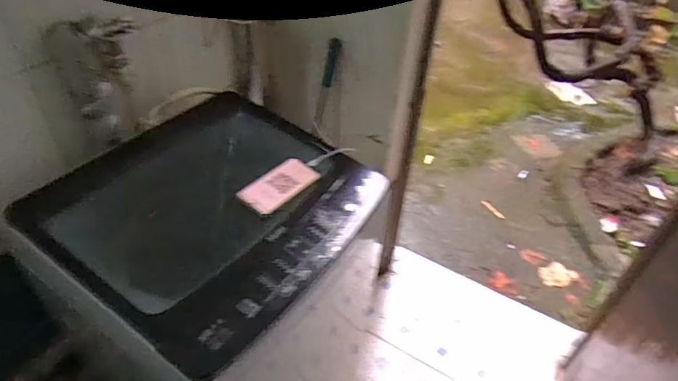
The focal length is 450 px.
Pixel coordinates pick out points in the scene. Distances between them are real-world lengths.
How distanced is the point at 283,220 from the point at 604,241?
6.155ft

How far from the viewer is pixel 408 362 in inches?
61.54

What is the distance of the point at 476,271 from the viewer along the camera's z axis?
6.555 ft

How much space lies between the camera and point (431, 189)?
2.42 m

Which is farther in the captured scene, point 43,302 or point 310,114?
point 310,114

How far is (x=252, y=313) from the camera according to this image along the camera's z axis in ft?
2.20

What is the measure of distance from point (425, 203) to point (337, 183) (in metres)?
1.51

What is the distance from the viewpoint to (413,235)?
6.713 feet

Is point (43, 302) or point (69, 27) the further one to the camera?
point (43, 302)

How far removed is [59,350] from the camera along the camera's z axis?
3.679 feet

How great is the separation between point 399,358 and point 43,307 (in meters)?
1.09

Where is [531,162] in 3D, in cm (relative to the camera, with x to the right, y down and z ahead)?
(112.5, -16.4, 263.6)

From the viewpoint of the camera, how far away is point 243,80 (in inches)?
51.27

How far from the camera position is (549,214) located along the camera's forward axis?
7.442 feet

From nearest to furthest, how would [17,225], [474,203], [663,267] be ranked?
[17,225], [663,267], [474,203]

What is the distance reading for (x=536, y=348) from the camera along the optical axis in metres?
1.63

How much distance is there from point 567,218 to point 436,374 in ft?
3.87

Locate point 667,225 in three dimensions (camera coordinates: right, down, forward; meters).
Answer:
(0.740, 0.078, 1.016)

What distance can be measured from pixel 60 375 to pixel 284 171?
2.666ft

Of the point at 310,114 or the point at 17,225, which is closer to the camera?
the point at 17,225

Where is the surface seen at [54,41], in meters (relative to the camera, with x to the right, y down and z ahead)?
(-0.535, -0.281, 0.846)

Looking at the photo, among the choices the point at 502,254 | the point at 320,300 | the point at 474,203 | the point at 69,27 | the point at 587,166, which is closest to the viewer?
the point at 69,27

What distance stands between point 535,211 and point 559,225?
0.13 m
